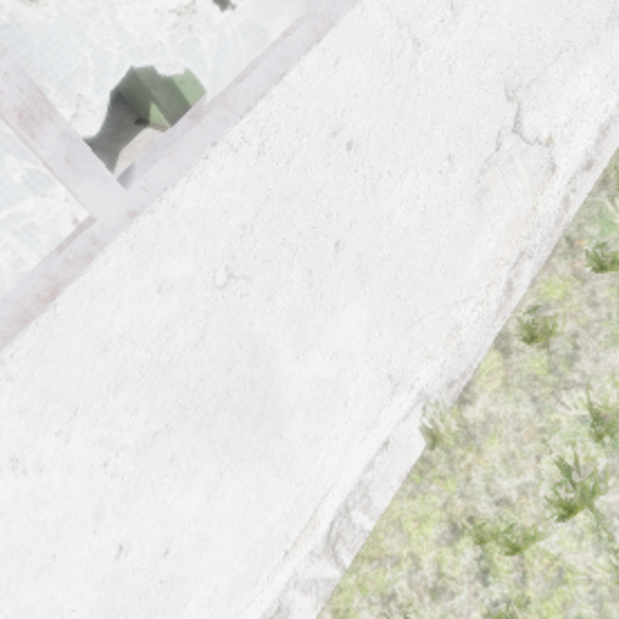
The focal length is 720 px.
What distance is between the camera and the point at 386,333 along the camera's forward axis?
13.5 feet

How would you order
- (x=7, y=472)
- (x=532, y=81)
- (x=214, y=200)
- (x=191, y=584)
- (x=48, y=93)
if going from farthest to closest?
(x=48, y=93)
(x=532, y=81)
(x=191, y=584)
(x=214, y=200)
(x=7, y=472)

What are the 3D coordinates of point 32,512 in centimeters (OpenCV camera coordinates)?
(-99, 72, 293)

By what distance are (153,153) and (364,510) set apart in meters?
2.63

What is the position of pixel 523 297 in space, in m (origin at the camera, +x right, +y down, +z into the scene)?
(1.58, -0.10, 5.13)

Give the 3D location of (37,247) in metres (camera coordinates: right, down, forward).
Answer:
(-2.90, -0.73, 8.21)

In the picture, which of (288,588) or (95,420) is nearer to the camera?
(95,420)

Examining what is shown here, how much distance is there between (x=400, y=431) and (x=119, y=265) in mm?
2330

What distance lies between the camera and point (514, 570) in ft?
13.5

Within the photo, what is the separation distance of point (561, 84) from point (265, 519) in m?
3.34

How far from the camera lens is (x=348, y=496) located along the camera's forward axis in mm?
4349

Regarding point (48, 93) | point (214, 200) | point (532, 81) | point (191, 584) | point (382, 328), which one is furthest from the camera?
point (48, 93)

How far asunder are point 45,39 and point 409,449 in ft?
22.8

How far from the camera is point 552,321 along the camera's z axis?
16.1 ft

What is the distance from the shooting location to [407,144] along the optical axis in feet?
12.2

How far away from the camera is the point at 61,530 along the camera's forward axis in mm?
3043

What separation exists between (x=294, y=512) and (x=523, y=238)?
2.38 metres

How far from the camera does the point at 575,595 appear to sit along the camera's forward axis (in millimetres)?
3893

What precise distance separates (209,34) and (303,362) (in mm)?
7571

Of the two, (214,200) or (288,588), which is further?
(288,588)

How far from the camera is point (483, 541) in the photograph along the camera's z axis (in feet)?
13.9

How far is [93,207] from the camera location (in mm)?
2694

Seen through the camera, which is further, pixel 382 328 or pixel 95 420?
pixel 382 328
